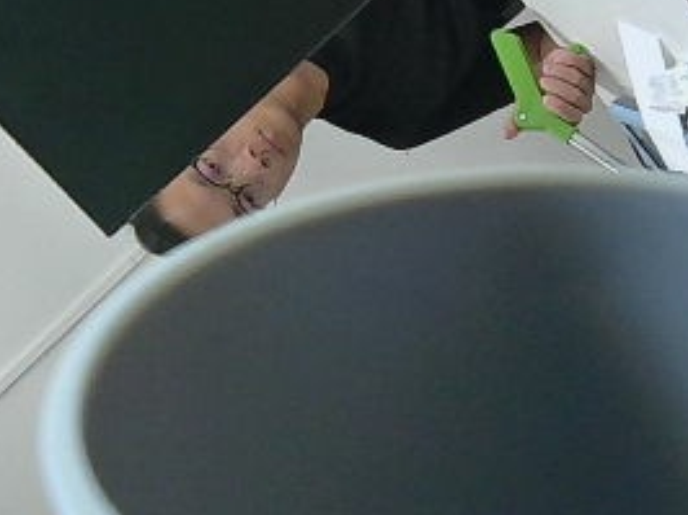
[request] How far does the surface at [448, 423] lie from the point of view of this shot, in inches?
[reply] It's 6.0 in away.
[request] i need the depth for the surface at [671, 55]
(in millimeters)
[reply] The surface at [671, 55] sits about 1131 mm away.
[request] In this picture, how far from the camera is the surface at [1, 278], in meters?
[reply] Looks like 2.543 m.
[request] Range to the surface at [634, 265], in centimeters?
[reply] It's about 14.5 cm away.
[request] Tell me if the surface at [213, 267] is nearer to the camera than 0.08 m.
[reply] No.
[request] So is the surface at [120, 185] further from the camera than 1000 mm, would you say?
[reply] No.
